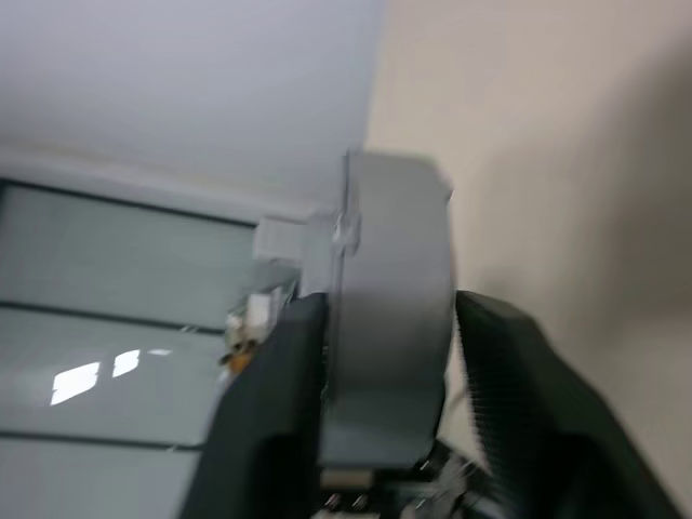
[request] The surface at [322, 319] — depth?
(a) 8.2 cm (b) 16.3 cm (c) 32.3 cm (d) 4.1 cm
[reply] (a)
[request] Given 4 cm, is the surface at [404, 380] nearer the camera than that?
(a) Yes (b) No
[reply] (b)
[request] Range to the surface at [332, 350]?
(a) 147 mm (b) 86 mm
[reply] (b)
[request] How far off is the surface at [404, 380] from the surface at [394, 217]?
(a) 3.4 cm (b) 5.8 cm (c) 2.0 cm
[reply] (a)
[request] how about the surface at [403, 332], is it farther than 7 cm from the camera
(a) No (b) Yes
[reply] (b)
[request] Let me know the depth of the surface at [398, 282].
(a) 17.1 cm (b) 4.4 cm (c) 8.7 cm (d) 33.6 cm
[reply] (c)
